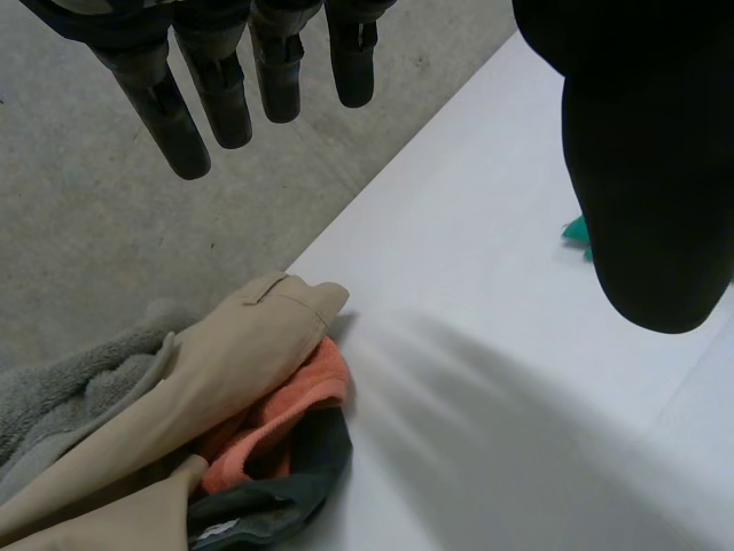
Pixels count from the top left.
> Determine whether the spot at pixel x=67, y=299 is positioned farther from the camera than the spot at pixel x=489, y=403. (yes/no)
yes
> How far from the camera would you say the spot at pixel x=304, y=163 is? I need it in centimeters. Use a full sentence.
The range from the camera to the spot at pixel x=304, y=163 is 65.1cm.
> Is the spot at pixel x=485, y=250 further away from the camera than the spot at pixel x=484, y=153? (yes/no)
no
> Estimate the camera's range to the spot at pixel x=46, y=153. I need it in centimeters. Use a full sentence.
The camera sees the spot at pixel x=46, y=153 at a depth of 52.6cm.
> distance camera the spot at pixel x=447, y=162
I need it in centimeters. Use a full sentence.
By my estimate, the spot at pixel x=447, y=162 is 52.8cm from the camera.
